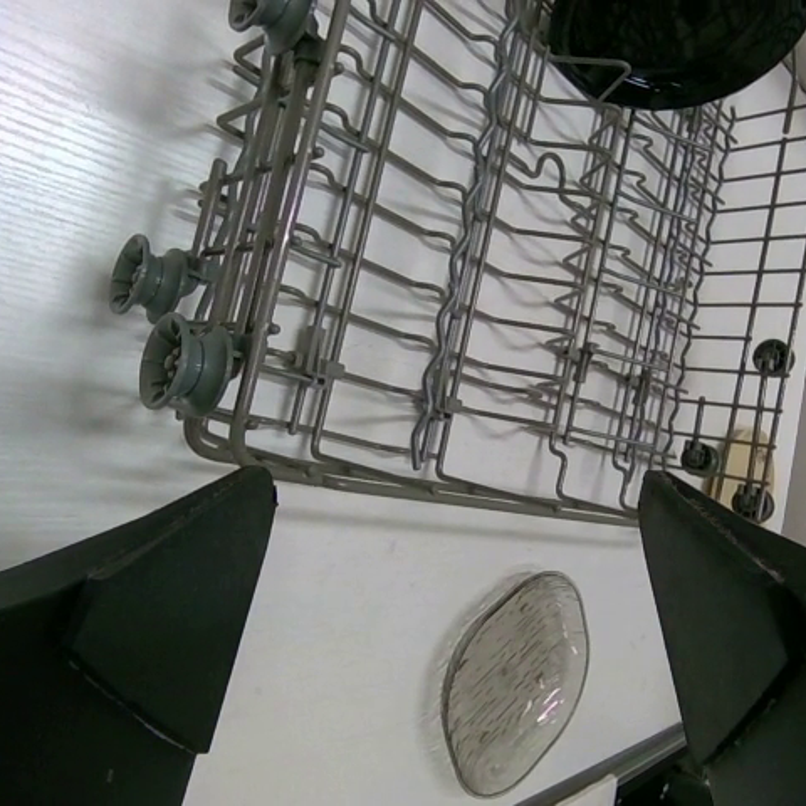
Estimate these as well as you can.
Question: How far does the glossy round black plate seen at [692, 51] lie from the point of view of this shot? Answer in m.
Answer: 0.391 m

Question: camera to the rack seen at [486, 286] distance pls
Answer in m.
Answer: 0.403 m

Question: How far should the hand move laterally to line up with the rack seen at [486, 286]? Answer in m.
Answer: Right: 0.010 m

